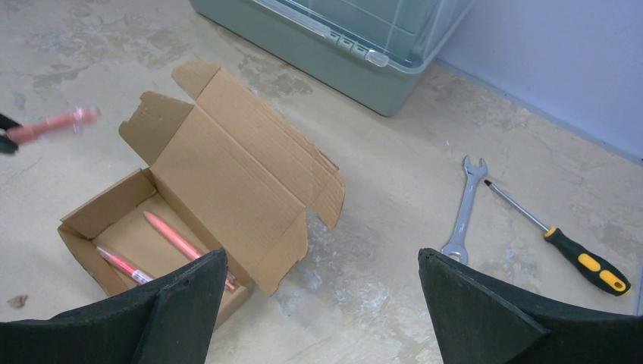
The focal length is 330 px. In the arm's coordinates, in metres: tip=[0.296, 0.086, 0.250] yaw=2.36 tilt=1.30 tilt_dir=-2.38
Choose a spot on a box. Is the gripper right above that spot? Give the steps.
Box: pixel (235, 177)
Where the gripper would land: (307, 312)
Offset right in the image: about -0.078 m
Offset up in the image: about 0.117 m
Image right, in the arm's axes = (cos(yaw), sin(yaw)) = (cos(2.36), sin(2.36)) = (-0.710, 0.704)
Image up, in the arm's axes = (-sin(yaw), cos(yaw)) = (-0.704, -0.710)
Move = offset right * image right + offset up * image up = -0.078 * (-0.710, 0.704) + 0.117 * (-0.704, -0.710) = (-0.027, -0.138) m
Target = tip + move = (0.296, 0.086) + (-0.027, -0.138) = (0.269, -0.052) m
Length of the move = sqrt((-0.027)^2 + (-0.138)^2) = 0.141 m
Lined up (within 0.02 m)? 0.141 >= 0.02, so no
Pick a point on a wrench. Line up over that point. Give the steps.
Wrench: pixel (476, 172)
Where the gripper would land: (307, 312)
Offset right in the image: about 0.232 m
Offset up in the image: about 0.185 m
Image right, in the arm's axes = (cos(yaw), sin(yaw)) = (cos(2.36), sin(2.36)) = (-0.710, 0.704)
Image up, in the arm's axes = (-sin(yaw), cos(yaw)) = (-0.704, -0.710)
Move = offset right * image right + offset up * image up = 0.232 * (-0.710, 0.704) + 0.185 * (-0.704, -0.710) = (-0.295, 0.032) m
Target = tip + move = (0.296, 0.086) + (-0.295, 0.032) = (0.001, 0.118) m
Length of the move = sqrt((-0.295)^2 + 0.032^2) = 0.297 m
Lined up before moving (within 0.02 m)? 0.297 >= 0.02, so no
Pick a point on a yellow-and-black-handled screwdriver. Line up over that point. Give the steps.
Yellow-and-black-handled screwdriver: pixel (601, 273)
Where the gripper would land: (307, 312)
Offset right in the image: about 0.346 m
Offset up in the image: about 0.042 m
Image right, in the arm's axes = (cos(yaw), sin(yaw)) = (cos(2.36), sin(2.36)) = (-0.710, 0.704)
Image up, in the arm's axes = (-sin(yaw), cos(yaw)) = (-0.704, -0.710)
Move = offset right * image right + offset up * image up = 0.346 * (-0.710, 0.704) + 0.042 * (-0.704, -0.710) = (-0.275, 0.214) m
Target = tip + move = (0.296, 0.086) + (-0.275, 0.214) = (0.021, 0.300) m
Length of the move = sqrt((-0.275)^2 + 0.214^2) = 0.348 m
Lined up before moving (within 0.02 m)? 0.348 >= 0.02, so no
